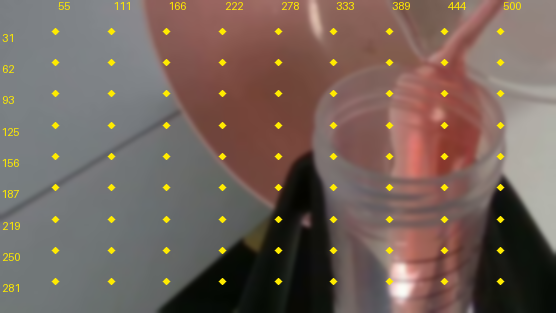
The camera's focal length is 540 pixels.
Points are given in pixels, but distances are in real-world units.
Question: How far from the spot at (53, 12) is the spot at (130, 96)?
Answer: Somewhere around 99 mm.

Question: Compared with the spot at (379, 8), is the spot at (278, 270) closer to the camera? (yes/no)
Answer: Yes.

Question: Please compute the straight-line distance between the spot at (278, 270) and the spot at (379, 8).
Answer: Around 186 mm.

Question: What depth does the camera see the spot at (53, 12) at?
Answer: I'd say 303 mm.

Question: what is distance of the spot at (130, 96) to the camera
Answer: About 395 mm from the camera.

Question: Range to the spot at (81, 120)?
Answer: About 371 mm.

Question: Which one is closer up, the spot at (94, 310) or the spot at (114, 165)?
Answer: The nearer one is the spot at (114, 165).

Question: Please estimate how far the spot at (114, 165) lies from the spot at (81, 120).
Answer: It's about 68 mm.

